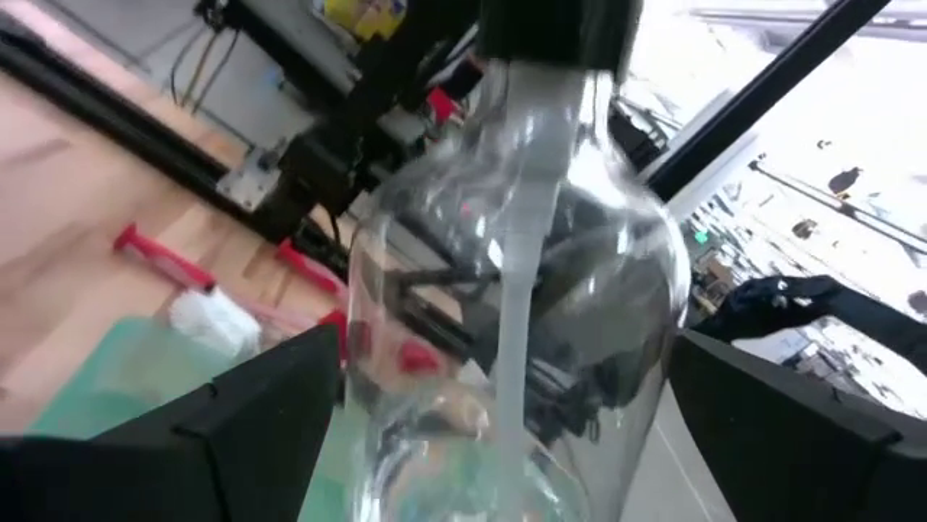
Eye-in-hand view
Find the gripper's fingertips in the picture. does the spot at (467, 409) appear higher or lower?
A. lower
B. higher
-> A. lower
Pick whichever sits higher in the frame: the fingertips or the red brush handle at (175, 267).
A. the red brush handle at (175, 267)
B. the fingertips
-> A. the red brush handle at (175, 267)
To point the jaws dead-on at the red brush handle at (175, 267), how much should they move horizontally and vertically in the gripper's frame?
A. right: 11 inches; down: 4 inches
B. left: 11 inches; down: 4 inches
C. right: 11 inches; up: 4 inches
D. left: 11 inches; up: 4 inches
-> B. left: 11 inches; down: 4 inches
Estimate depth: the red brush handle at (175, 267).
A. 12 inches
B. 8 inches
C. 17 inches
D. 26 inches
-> C. 17 inches
